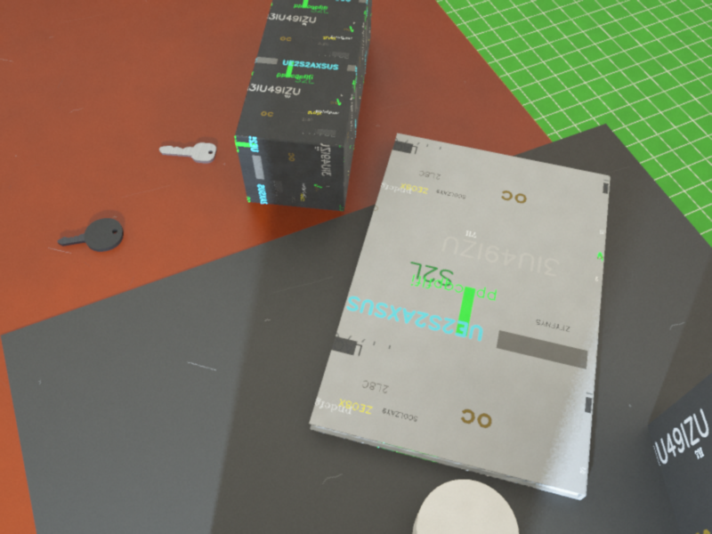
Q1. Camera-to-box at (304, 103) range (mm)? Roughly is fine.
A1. 467 mm

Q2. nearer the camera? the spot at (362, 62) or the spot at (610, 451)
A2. the spot at (610, 451)

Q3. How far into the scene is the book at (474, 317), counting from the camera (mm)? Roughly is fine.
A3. 451 mm

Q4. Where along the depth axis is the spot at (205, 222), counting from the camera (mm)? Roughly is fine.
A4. 504 mm

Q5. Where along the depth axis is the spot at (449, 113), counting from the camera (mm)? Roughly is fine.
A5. 566 mm

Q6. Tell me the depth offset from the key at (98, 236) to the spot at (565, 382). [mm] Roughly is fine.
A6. -65 mm

